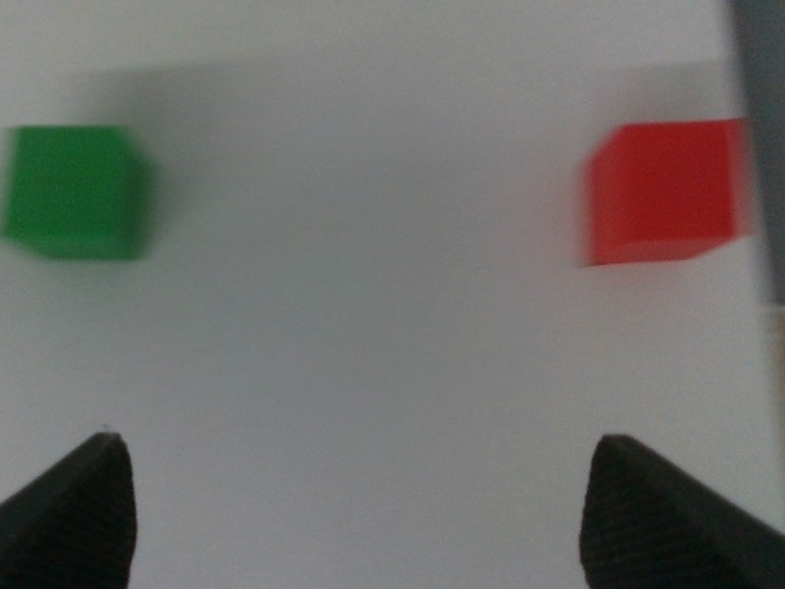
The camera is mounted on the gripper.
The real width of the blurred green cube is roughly 69 mm.
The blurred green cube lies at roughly 319 mm from the camera.
